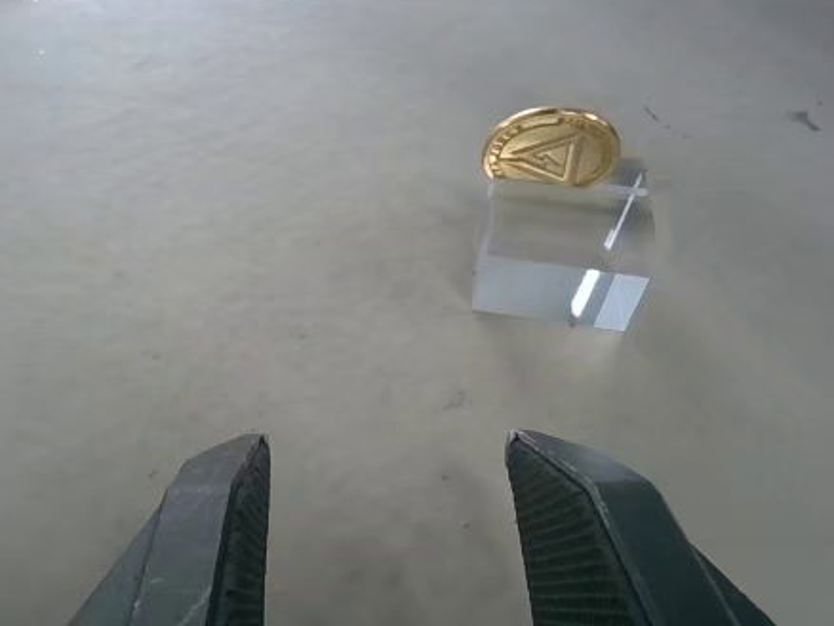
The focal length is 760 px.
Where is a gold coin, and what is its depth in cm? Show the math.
Position in the image: (541, 145)
Edge pixels: (489, 138), (620, 152)
Size in pixels = √((620 − 489)² + (152 − 138)²) = 132 px
Actual size ≈ 2.8 cm
Depth = focal length × actual size ÷ size in pixels = 760 × 2.8 ÷ 132 = 16.1 cm
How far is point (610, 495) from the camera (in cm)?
7.6
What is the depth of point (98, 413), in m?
0.136
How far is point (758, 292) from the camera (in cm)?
15.9
